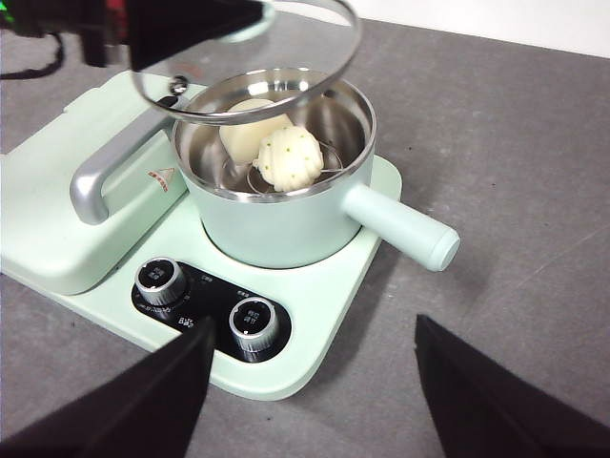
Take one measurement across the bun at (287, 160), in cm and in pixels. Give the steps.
True size ≈ 5.3 cm
Edges: (263, 179), (316, 140)
Size in pixels = √((316 − 263)² + (179 − 140)²) = 66 px
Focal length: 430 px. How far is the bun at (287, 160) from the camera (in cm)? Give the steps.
Distance = focal length × true size ÷ size in pixels = 430 × 5.3 ÷ 66 = 34.5 cm
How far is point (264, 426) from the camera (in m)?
0.33
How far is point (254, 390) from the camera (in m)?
0.29
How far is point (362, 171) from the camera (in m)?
0.31
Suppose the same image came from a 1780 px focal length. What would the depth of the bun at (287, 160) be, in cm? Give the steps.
Distance = focal length × true size ÷ size in pixels = 1780 × 5.3 ÷ 66 = 142.9 cm
